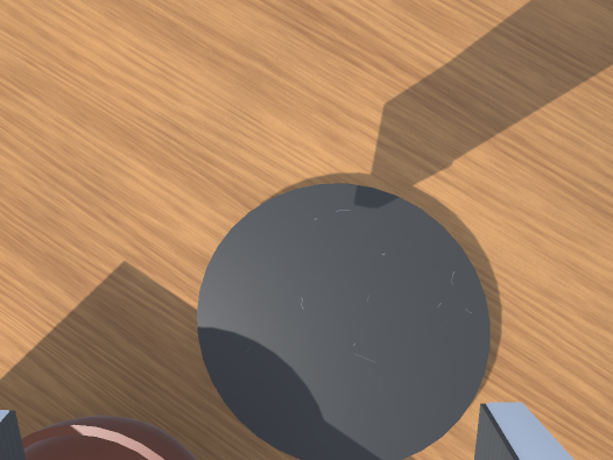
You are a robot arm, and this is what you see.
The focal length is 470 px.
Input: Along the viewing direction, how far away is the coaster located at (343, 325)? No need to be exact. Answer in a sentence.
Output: Seen from the camera, the coaster located at (343, 325) lies at a depth of 0.15 metres.
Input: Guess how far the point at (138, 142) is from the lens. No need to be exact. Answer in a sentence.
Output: The range from the camera to the point at (138, 142) is 0.15 metres.
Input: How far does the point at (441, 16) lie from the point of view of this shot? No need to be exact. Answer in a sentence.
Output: By my estimate, the point at (441, 16) is 0.14 metres from the camera.
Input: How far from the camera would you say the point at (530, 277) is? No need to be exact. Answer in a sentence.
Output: The camera is separated from the point at (530, 277) by 0.14 metres.
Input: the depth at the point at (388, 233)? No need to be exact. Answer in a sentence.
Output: In this image, the depth of the point at (388, 233) is roughly 0.14 metres.
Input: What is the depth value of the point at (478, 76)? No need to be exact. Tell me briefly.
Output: The point at (478, 76) is at a depth of 0.14 metres.
